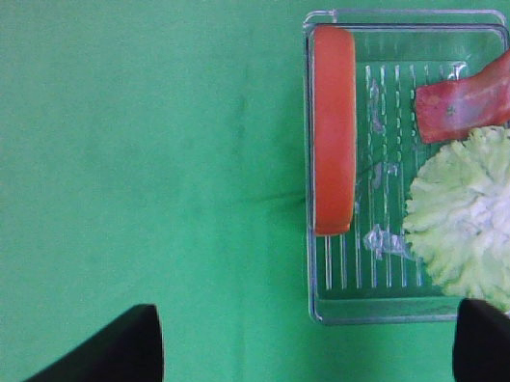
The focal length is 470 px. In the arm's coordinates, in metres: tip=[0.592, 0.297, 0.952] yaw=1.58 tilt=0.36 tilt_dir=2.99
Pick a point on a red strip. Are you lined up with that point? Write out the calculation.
Red strip: at (335, 126)
Going straight down, the gripper lands at: (280, 251)
Offset right in the image ≈ 0.021 m
Offset up in the image ≈ 0.071 m
Image right, in the arm's axes = (cos(yaw), sin(yaw)) = (cos(1.58), sin(1.58)) = (-0.009, 1.000)
Image up, in the arm's axes = (-sin(yaw), cos(yaw)) = (-1.000, -0.009)
Move = offset right · image right + offset up · image up = 0.021 · (-0.009, 1.000) + 0.071 · (-1.000, -0.009) = (-0.071, 0.020) m
New position = tip + move = (0.592, 0.297) + (-0.071, 0.020) = (0.521, 0.317) m
Length of the move = √((-0.071)² + 0.020²) = 0.074 m
Lined up (within 0.02 m)? 0.074 ≥ 0.02, so no
